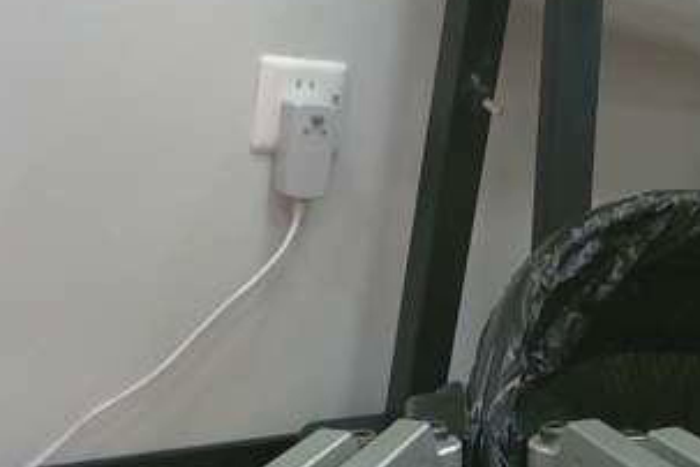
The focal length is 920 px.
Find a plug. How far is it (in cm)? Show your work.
Pixel: (308, 125)
Opposite edges: (298, 199), (311, 106)
Size in pixels = √((311 − 298)² + (199 − 106)²) = 94 px
Real size ≈ 8.4 cm
Depth = focal length × real size / size in pixels = 920 × 8.4 / 94 = 82.2 cm
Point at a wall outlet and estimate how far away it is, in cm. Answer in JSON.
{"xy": [287, 79], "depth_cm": 80.3}
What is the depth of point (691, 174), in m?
1.113
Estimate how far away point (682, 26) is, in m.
1.045
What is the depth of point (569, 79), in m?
0.646
